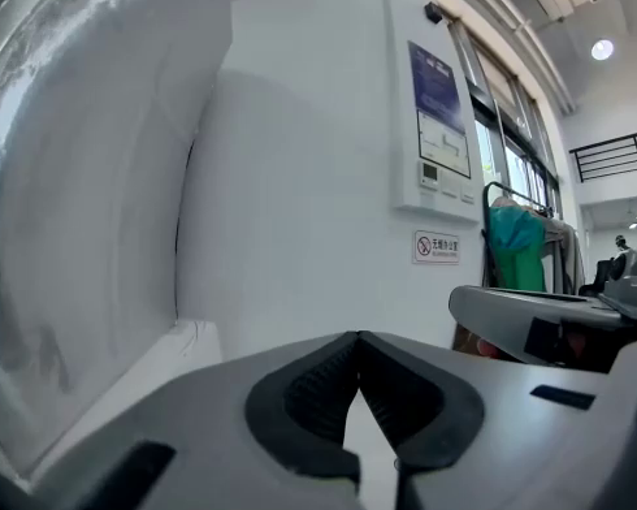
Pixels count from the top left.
* **pixel 215,325 camera range:** 424 millimetres
* **more distant: pixel 220,201 or pixel 455,338:** pixel 455,338
* **distance camera to pixel 453,164:** 573 millimetres
